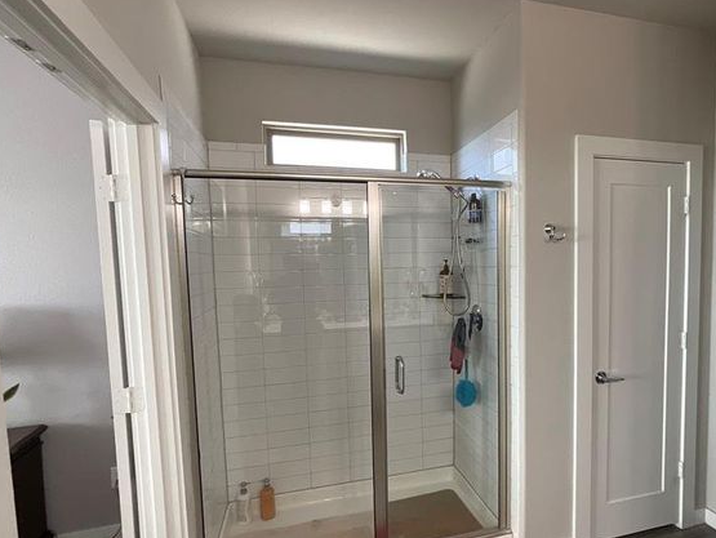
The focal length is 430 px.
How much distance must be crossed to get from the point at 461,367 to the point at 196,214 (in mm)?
1797

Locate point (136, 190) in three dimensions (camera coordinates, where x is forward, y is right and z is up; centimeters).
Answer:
(160, -73, 26)

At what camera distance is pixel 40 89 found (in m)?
2.56

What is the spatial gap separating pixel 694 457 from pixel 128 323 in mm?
2931

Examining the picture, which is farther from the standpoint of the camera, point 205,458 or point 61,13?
point 205,458

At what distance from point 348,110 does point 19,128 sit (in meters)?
1.76

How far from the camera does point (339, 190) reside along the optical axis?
2.75 metres

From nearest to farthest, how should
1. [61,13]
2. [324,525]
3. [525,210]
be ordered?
[61,13]
[525,210]
[324,525]

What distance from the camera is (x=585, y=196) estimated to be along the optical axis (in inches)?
79.1

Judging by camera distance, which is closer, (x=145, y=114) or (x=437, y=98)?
(x=145, y=114)

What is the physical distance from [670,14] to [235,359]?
3076 mm

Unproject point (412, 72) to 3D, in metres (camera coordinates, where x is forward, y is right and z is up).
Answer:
(2.88, 0.39, 1.30)

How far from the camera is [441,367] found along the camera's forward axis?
9.59 feet

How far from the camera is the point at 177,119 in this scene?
2084mm

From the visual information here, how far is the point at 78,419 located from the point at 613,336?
2961mm

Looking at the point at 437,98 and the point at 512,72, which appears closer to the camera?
the point at 512,72

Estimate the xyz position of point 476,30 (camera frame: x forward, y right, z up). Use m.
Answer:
(2.28, 0.66, 1.28)

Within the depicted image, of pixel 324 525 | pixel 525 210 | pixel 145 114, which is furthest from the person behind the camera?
pixel 324 525

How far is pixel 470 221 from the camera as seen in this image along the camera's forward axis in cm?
263

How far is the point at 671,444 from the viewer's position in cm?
215

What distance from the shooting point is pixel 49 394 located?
2.56 m

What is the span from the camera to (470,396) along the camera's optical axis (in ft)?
8.71

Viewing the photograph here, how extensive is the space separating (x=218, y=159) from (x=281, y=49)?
2.47 ft
